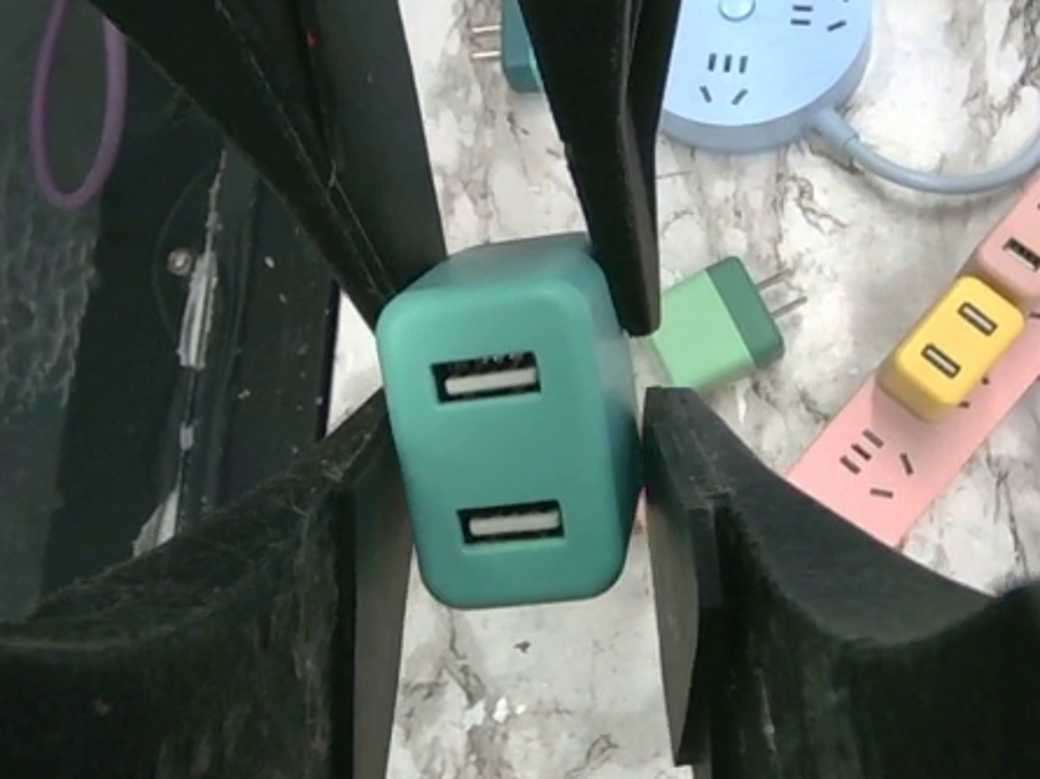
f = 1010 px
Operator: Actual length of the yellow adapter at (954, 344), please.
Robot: Approx. 0.047 metres
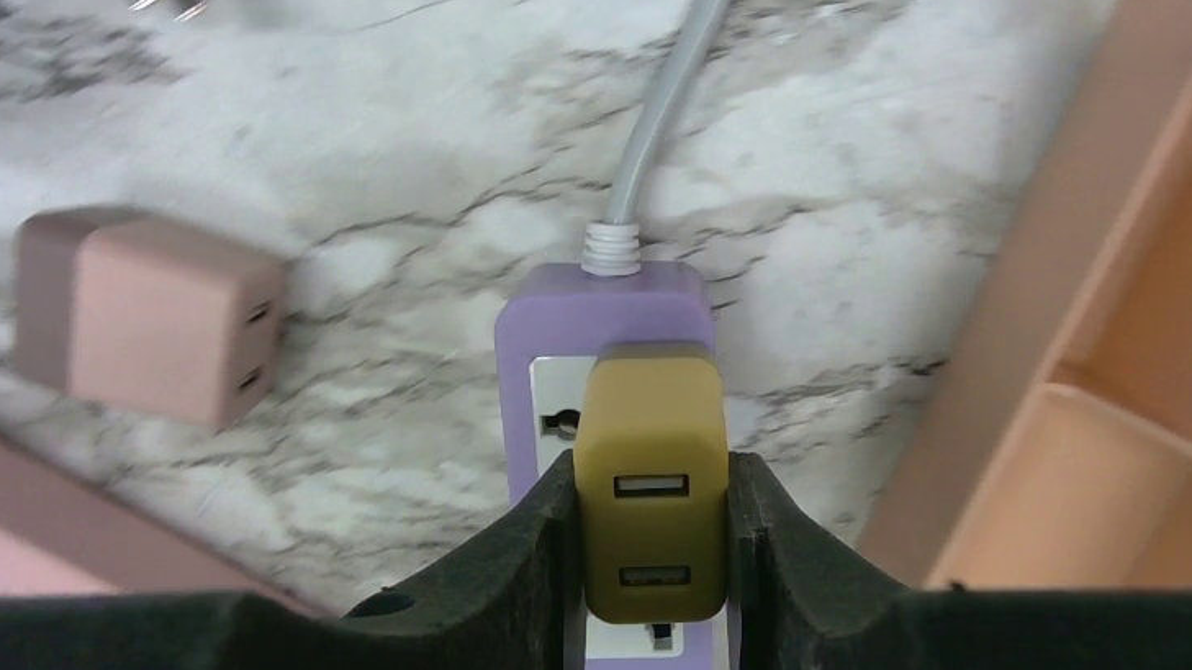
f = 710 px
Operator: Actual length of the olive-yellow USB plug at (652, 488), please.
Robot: Approx. 0.054 metres
